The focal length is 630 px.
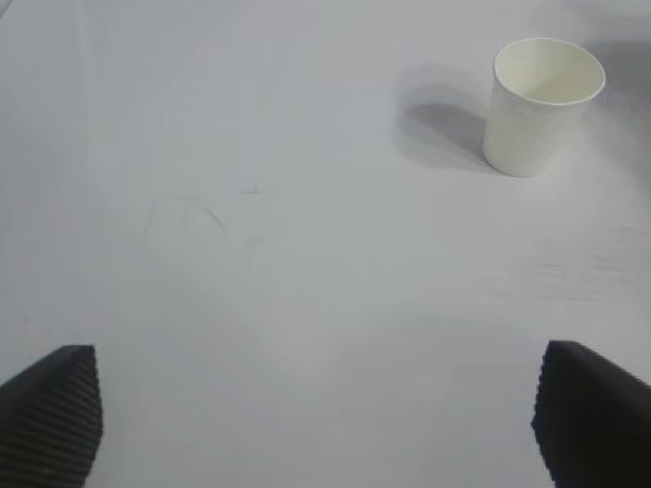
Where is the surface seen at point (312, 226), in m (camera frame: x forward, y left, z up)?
(0.461, 0.010, 0.013)

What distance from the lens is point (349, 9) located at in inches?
24.77

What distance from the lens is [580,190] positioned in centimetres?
48.3

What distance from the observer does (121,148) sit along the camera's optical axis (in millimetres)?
507

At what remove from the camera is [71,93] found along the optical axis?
54.8 centimetres

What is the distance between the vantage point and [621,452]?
3.76 inches

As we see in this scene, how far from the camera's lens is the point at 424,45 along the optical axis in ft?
1.947

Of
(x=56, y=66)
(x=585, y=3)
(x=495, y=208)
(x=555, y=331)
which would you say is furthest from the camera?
(x=585, y=3)

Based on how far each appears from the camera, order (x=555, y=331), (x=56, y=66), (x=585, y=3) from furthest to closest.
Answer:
(x=585, y=3)
(x=56, y=66)
(x=555, y=331)

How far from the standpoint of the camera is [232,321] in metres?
0.413

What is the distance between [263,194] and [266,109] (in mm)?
97

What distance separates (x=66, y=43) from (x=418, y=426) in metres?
0.472

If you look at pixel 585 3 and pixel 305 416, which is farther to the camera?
pixel 585 3

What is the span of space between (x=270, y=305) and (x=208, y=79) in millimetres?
243

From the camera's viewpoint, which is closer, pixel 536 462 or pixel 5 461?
pixel 5 461

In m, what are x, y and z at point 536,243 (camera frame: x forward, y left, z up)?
(0.453, -0.151, 0.000)

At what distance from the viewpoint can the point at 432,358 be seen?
398mm

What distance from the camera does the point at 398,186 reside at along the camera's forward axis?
0.486m

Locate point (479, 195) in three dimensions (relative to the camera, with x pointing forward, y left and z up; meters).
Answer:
(0.480, -0.117, 0.037)

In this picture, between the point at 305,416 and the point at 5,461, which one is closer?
the point at 5,461

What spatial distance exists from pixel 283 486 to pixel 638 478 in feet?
0.946

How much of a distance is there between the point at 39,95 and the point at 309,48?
0.793 ft

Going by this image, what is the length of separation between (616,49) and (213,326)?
454 millimetres
